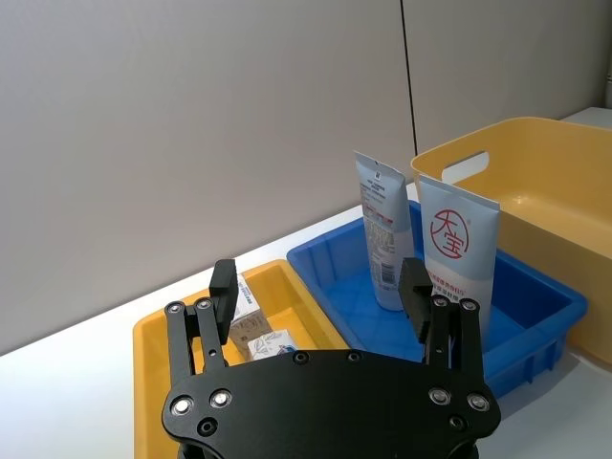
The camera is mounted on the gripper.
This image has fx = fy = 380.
the tubes at [457, 248] z distance from camera	27.6 centimeters.
the point at [365, 423] z-depth	10.1 centimeters.
which farther the point at [305, 153] or the point at [267, 412]	The point at [305, 153].
the point at [557, 281] to the tubes at [457, 248] straight line	11.3 centimeters.
3D distance between the point at [377, 221] and the point at [365, 423]	27.0 centimeters.
point-to-point distance the point at [305, 153]–the point at [267, 412]	48.0 centimeters.
direct distance the point at [230, 410]–the point at [329, 242]	35.7 centimeters.
camera range to the point at [230, 410]	10.4 centimeters.
